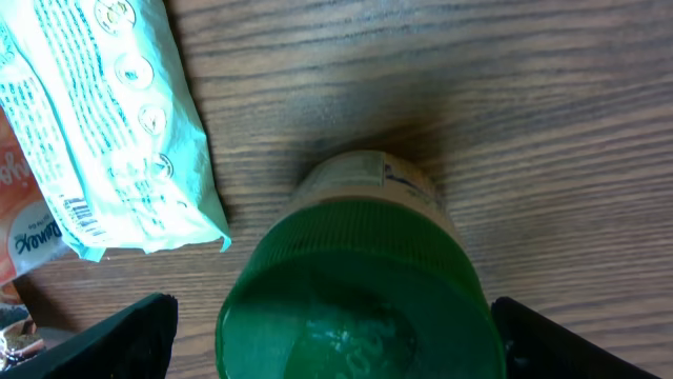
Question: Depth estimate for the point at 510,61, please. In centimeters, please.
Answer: 12.6

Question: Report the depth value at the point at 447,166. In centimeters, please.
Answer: 14.1

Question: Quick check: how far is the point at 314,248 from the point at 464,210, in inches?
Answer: 3.9

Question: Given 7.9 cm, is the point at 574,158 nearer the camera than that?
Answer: Nope.

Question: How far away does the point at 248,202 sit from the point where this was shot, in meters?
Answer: 0.159

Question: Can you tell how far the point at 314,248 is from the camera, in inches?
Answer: 2.6

